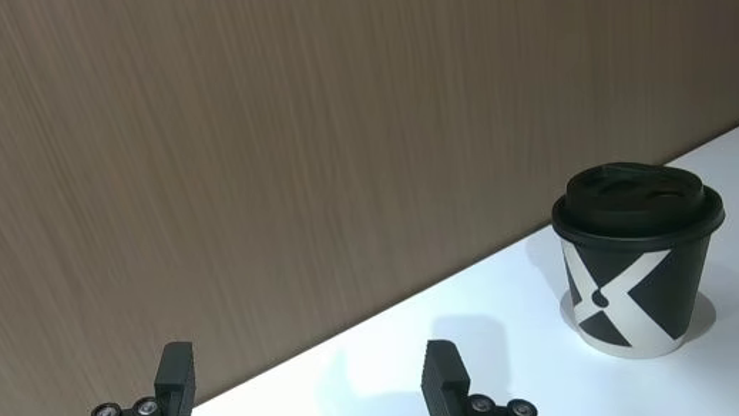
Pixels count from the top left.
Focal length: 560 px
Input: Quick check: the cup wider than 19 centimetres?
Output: no
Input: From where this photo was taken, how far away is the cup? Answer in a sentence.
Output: The depth of the cup is 31.3 centimetres.
